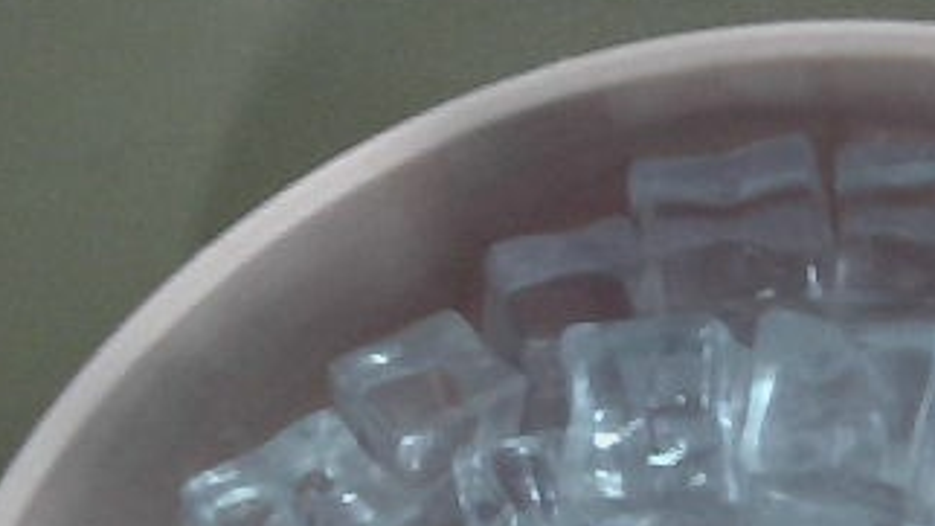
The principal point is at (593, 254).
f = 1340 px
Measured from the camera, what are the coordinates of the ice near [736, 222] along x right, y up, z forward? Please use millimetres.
(18, 4, 172)
